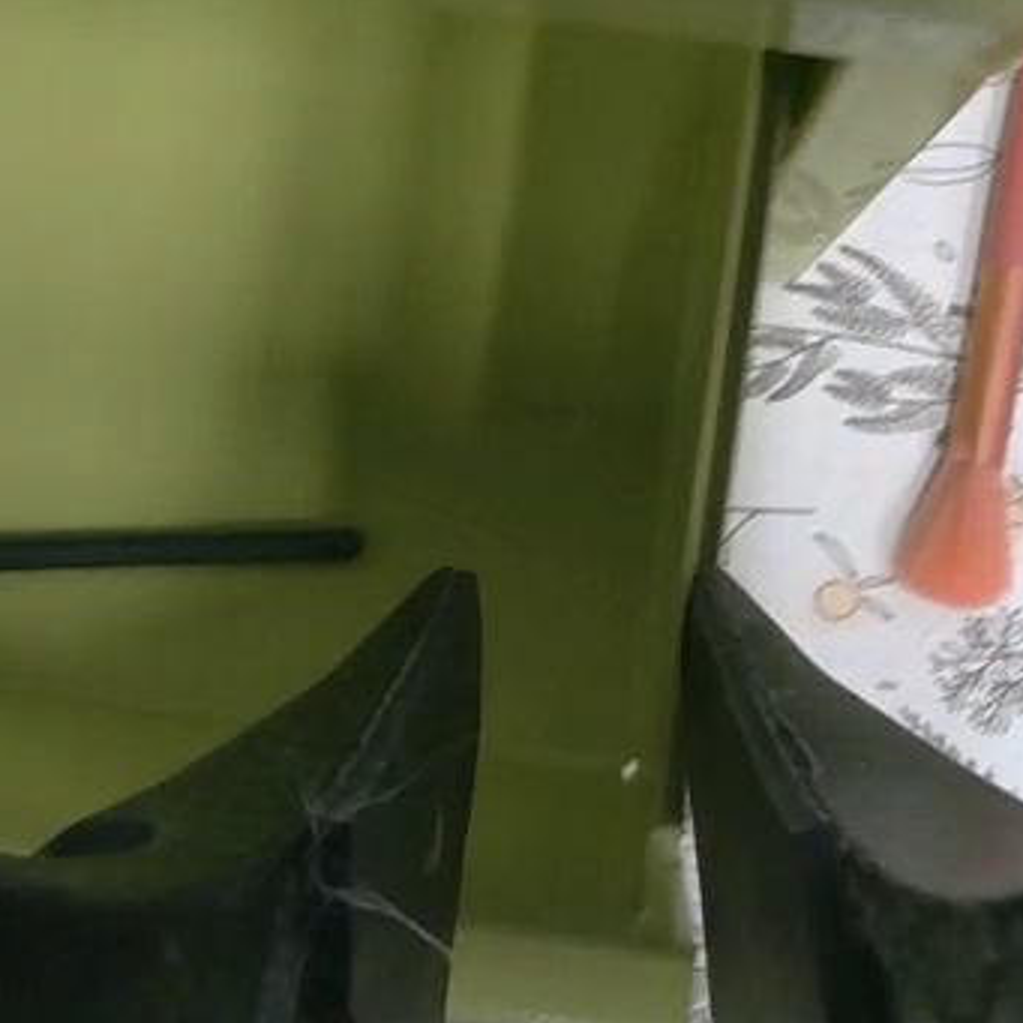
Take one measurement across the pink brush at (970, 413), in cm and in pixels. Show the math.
True span: about 9.4 cm
Endpoints: (951, 603), (999, 144)
Apparent span = sqrt((999 - 951)^2 + (603 - 144)^2) = 462 px
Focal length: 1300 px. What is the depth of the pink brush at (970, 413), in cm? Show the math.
Depth = focal length * true span / apparent span = 1300 * 9.4 / 462 = 26.5 cm
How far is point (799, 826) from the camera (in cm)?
7.6
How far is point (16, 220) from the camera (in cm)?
20.2
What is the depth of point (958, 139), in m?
0.265
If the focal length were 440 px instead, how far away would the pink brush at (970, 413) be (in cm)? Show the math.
Depth = focal length * true span / apparent span = 440 * 9.4 / 462 = 9.0 cm
